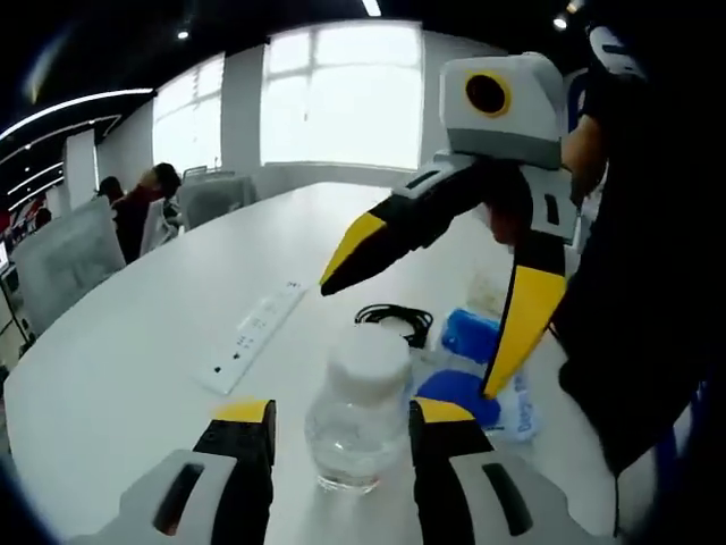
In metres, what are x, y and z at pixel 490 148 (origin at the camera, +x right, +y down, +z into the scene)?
(0.071, -0.071, 0.094)

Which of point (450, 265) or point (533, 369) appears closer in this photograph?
point (533, 369)

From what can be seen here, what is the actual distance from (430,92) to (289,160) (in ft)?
5.64

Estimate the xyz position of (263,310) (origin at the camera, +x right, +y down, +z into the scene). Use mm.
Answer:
(-156, 42, 400)

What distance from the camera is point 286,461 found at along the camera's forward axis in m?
0.19

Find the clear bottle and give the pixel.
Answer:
(361, 414)

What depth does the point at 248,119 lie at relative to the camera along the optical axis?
2.26m

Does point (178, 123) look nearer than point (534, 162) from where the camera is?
No

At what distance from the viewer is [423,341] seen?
0.34m

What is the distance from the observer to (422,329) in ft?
1.14

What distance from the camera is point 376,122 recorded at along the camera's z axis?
200.7cm

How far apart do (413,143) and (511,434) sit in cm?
244.0

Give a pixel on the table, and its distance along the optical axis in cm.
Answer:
(159, 341), 30.4 cm

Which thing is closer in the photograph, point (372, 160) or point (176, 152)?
point (372, 160)

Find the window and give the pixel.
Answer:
[340,97]

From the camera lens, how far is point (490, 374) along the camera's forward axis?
7.3 centimetres

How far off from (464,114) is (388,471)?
0.944 feet

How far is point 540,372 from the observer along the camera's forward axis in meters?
0.28

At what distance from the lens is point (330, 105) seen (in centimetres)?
201.9

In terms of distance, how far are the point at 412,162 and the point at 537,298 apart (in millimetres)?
2441
